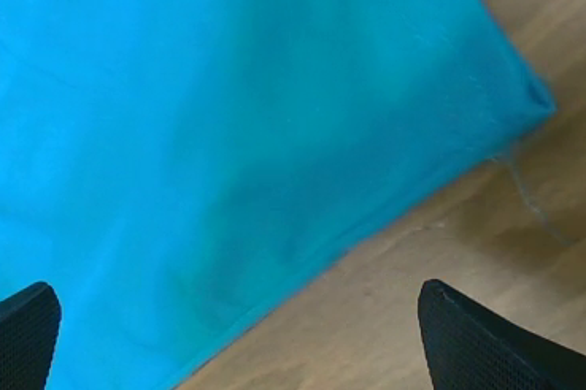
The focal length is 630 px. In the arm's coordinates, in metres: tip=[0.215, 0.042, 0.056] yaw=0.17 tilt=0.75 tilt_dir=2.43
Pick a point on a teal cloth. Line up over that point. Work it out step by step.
Teal cloth: at (140, 70)
Spot straight below the gripper: (315, 240)
Error right in the picture: about -0.061 m
Error up in the picture: about 0.048 m
Picture right, in the arm's axes = (cos(yaw), sin(yaw)) = (cos(0.17), sin(0.17)) = (0.986, 0.169)
Picture up, in the arm's axes = (-sin(yaw), cos(yaw)) = (-0.169, 0.986)
Move = error right * picture right + error up * picture up = -0.061 * (0.986, 0.169) + 0.048 * (-0.169, 0.986) = (-0.068, 0.037) m
Goal = tip + move = (0.215, 0.042) + (-0.068, 0.037) = (0.147, 0.079) m
Length of the move = sqrt((-0.068)^2 + 0.037^2) = 0.077 m
Already lined up (within 0.02 m)? 0.077 >= 0.02, so no
